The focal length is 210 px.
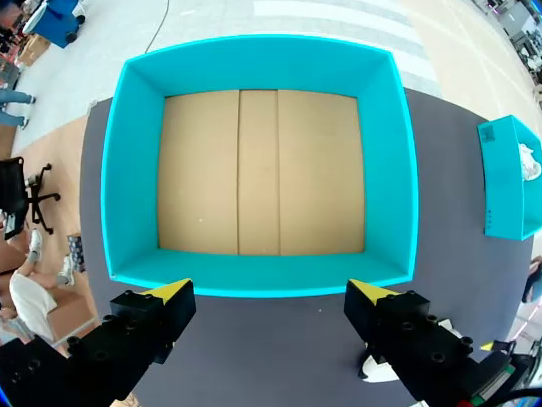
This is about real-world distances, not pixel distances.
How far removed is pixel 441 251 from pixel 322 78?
0.422 metres

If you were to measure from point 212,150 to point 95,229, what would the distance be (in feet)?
1.029

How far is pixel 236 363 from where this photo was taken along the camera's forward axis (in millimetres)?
340

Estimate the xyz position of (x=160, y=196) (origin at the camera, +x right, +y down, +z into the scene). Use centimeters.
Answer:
(-19.2, -1.2, 33.2)

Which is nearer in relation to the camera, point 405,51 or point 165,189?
point 165,189

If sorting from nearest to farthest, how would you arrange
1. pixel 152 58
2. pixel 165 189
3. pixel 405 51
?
pixel 152 58, pixel 165 189, pixel 405 51

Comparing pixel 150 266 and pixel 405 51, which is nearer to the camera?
pixel 150 266

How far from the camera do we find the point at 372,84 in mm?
263

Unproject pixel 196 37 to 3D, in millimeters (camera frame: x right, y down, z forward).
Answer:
(-189, -421, 389)

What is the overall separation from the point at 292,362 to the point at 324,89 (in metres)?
0.522

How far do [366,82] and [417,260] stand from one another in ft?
1.137

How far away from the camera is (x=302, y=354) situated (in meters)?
0.340

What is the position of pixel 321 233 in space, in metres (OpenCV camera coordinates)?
(0.082, 0.048, 0.333)

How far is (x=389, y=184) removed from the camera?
255 mm

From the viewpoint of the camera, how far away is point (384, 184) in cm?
26.9

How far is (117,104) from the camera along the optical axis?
0.651 ft

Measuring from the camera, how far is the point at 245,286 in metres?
0.210

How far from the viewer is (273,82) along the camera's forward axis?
1.004 feet

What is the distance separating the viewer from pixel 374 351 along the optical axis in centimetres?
6.3

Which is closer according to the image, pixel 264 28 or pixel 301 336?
pixel 301 336

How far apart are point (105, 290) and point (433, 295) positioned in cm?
74.1

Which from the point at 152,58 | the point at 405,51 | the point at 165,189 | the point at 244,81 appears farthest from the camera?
the point at 405,51

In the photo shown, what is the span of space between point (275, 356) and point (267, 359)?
0.018 meters
